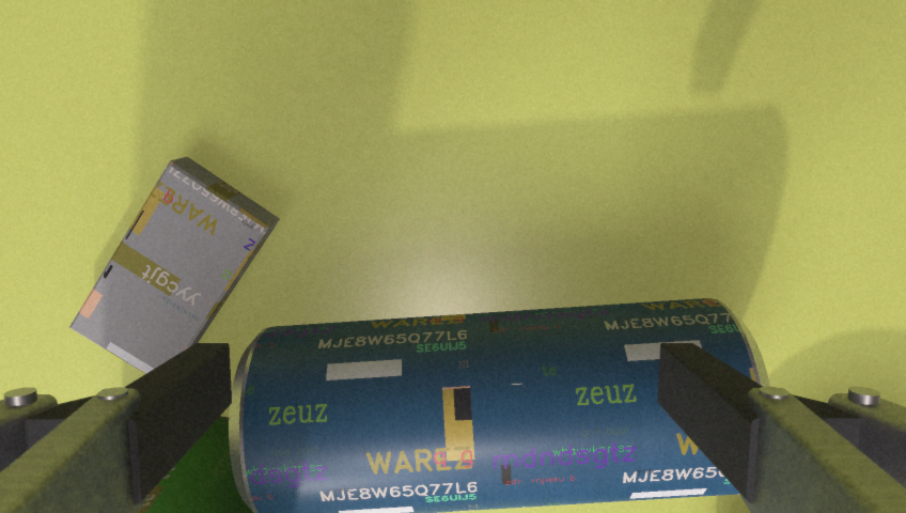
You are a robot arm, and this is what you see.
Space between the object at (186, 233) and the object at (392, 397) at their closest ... 16 millimeters
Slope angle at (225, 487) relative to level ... 90°
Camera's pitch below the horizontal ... 76°
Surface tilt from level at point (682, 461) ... 7°
